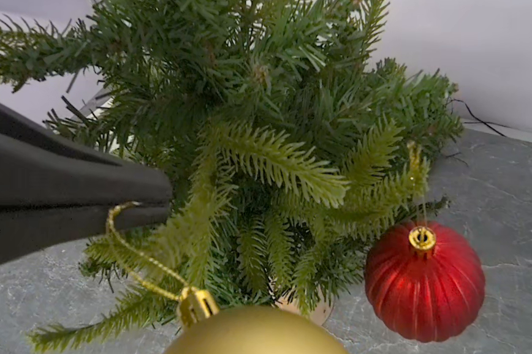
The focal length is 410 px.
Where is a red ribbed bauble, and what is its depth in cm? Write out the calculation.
Location: (423, 282)
Endpoints: (381, 320), (468, 243)
Span in the image = √((468 − 381)² + (320 − 243)²) = 116 px
Actual span ≈ 5.3 cm
Distance = focal length × actual span ÷ span in the image = 410 × 5.3 ÷ 116 = 18.7 cm
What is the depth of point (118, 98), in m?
0.231
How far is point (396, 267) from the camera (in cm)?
19.5
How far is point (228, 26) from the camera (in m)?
0.202
